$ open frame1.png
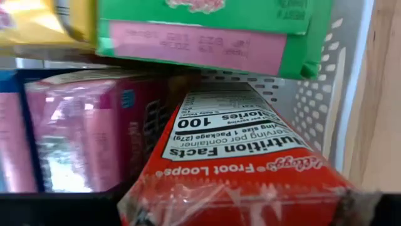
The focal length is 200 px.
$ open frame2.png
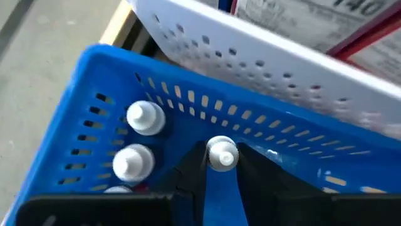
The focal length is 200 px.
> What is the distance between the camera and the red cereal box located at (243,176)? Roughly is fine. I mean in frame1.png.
Approx. 5 cm
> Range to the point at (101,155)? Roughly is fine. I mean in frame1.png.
Approx. 8 cm
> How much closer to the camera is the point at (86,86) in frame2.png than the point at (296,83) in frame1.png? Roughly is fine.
9 cm
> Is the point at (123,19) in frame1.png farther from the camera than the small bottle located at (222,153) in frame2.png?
No
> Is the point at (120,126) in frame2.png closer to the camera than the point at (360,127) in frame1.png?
Yes
